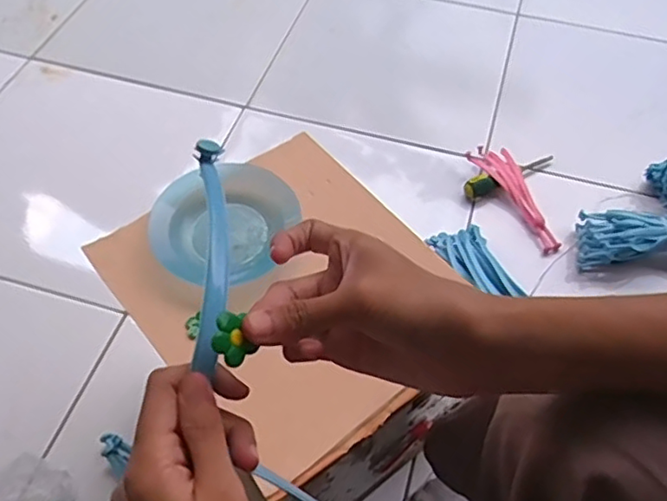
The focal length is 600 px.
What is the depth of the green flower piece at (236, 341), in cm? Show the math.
Edges: (232, 312), (232, 368)
True span ≈ 2.4 cm
Span in the image = 368 − 312 = 56 px
Distance = focal length × true span / span in the image = 600 × 2.4 / 56 = 25.7 cm
